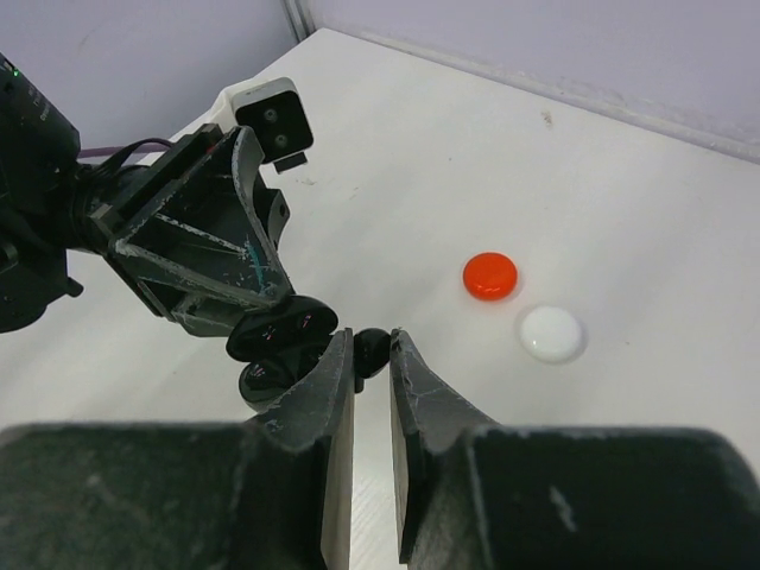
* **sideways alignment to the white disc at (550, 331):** 0.143 m right.
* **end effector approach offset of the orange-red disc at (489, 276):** 0.191 m.
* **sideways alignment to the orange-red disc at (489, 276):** 0.102 m right.
